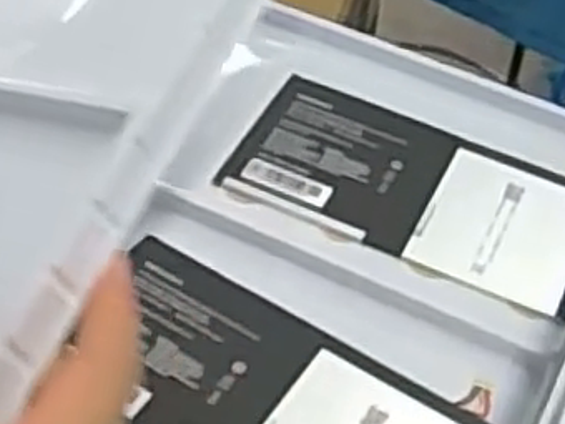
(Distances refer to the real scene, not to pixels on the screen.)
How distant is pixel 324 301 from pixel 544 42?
24.20 inches

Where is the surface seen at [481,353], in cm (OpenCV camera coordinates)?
(8.4, 6.0, 48.1)

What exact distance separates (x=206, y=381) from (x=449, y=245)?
13.6cm

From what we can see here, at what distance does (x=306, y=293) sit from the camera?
1.616ft

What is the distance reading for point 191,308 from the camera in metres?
0.479

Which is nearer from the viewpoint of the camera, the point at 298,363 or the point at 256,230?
the point at 298,363

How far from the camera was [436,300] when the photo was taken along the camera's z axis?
19.64 inches

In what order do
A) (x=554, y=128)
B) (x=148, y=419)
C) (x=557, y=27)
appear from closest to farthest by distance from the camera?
(x=148, y=419)
(x=554, y=128)
(x=557, y=27)

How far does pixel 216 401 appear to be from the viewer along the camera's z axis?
0.449 m

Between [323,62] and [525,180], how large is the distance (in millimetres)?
127

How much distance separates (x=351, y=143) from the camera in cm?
56.2

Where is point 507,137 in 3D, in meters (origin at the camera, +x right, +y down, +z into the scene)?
(0.115, -0.038, 0.578)

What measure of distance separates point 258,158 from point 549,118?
6.18 inches

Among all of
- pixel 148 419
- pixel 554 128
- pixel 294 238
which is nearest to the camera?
pixel 148 419

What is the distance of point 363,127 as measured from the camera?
571 millimetres

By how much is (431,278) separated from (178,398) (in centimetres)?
13.1

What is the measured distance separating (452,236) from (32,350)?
26.7cm

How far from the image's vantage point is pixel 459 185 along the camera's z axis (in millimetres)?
551

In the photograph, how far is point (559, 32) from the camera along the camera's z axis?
1019 millimetres

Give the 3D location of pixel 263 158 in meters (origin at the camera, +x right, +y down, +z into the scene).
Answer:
(-0.009, -0.026, 0.551)

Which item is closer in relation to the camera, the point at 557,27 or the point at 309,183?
the point at 309,183

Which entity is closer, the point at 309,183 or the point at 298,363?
the point at 298,363

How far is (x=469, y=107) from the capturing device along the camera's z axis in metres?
0.592
